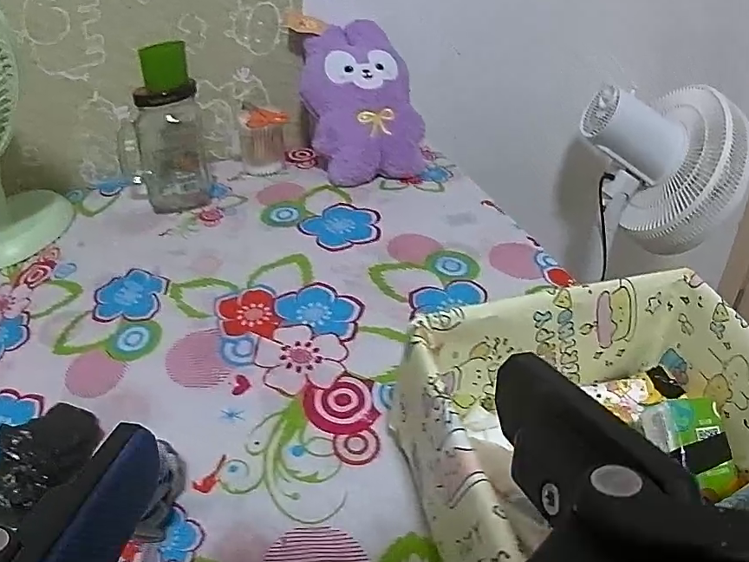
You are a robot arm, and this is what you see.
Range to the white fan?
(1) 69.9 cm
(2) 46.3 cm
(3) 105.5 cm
1
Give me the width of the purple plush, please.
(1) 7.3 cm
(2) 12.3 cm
2
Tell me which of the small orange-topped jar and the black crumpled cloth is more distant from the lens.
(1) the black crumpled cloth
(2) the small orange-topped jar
2
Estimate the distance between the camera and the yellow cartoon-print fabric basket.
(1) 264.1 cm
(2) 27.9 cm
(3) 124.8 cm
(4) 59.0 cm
2
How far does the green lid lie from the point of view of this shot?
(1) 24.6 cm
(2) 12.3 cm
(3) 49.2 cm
3
